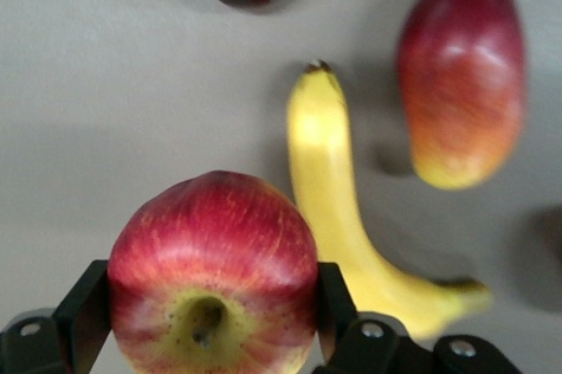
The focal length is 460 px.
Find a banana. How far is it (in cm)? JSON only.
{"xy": [322, 165], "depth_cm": 26.5}
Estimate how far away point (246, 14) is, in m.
0.291
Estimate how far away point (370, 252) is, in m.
0.278
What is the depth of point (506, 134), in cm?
24.4
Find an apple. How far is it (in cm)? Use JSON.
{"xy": [213, 264], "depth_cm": 13.1}
